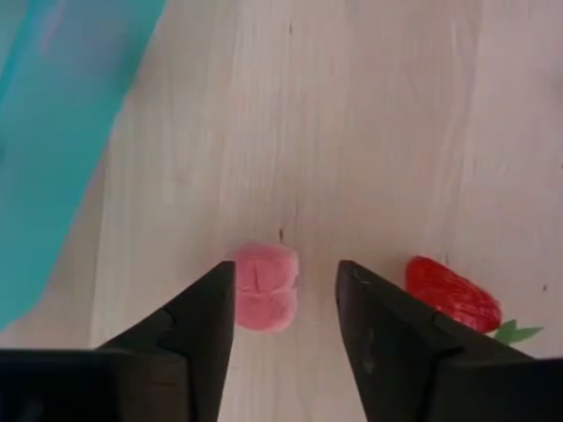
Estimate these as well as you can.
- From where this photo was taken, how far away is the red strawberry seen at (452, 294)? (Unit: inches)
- 5.1 in.
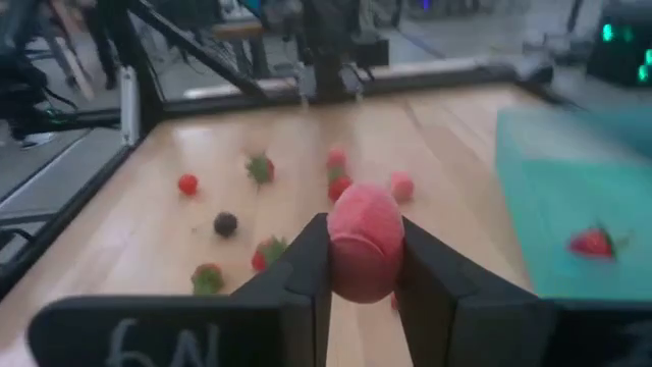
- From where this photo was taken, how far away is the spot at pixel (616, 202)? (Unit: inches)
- 13.4 in.
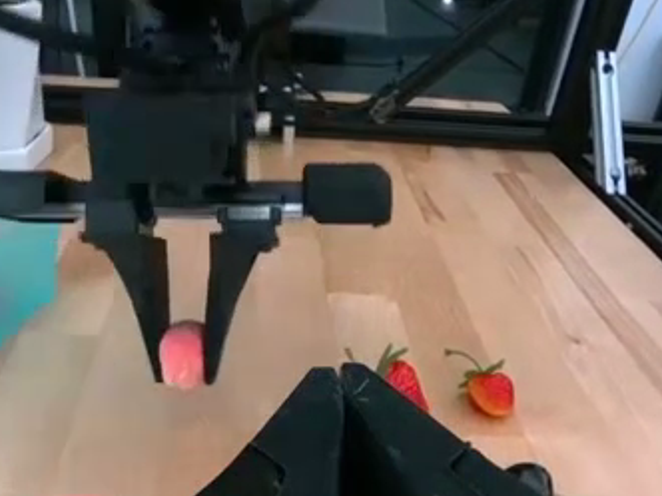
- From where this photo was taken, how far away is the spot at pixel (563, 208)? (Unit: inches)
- 24.7 in.
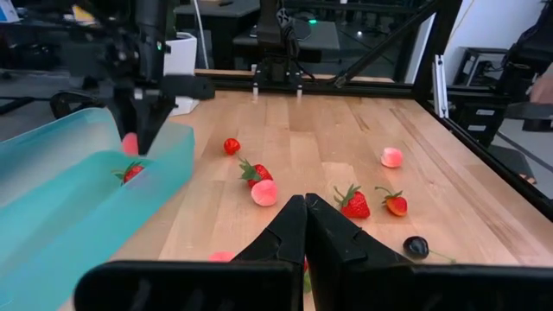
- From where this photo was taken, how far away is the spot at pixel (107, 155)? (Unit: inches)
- 16.8 in.
